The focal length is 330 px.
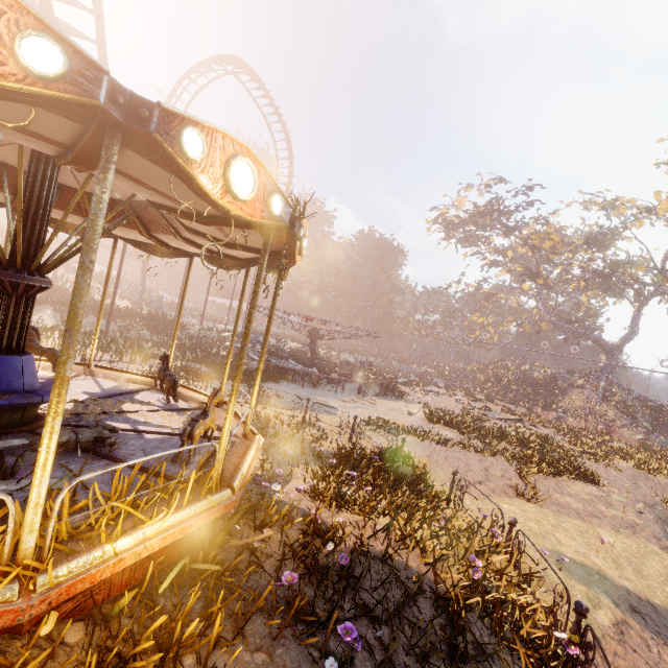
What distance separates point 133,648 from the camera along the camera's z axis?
118 inches

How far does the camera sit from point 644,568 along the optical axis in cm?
758

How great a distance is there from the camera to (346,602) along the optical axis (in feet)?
13.6

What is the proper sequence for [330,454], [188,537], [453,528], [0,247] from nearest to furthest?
[188,537] → [0,247] → [453,528] → [330,454]

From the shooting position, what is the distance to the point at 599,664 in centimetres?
480

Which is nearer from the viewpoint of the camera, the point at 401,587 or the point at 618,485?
the point at 401,587

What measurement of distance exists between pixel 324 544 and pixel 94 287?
42765 millimetres

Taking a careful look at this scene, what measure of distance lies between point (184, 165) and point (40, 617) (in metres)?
3.94

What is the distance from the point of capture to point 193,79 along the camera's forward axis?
25188 millimetres

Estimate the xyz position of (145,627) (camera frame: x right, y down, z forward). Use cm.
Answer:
(-187, 292, 332)

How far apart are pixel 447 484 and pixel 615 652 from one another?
4002mm

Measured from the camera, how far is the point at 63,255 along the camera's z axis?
496 centimetres

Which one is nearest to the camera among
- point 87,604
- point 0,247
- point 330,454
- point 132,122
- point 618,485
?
point 132,122

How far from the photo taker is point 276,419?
1184cm

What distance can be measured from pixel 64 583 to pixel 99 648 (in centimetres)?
87

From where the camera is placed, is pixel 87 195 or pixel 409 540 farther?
pixel 87 195

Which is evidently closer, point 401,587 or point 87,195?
point 401,587

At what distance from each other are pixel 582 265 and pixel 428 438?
36.0 meters

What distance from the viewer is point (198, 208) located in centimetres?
405

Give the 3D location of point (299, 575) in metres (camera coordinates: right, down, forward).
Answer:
(-0.47, 3.23, 4.47)

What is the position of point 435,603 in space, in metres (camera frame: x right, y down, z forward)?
(1.28, 3.40, 4.20)

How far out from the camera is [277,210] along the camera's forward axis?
12.2ft

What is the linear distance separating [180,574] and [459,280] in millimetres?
50347
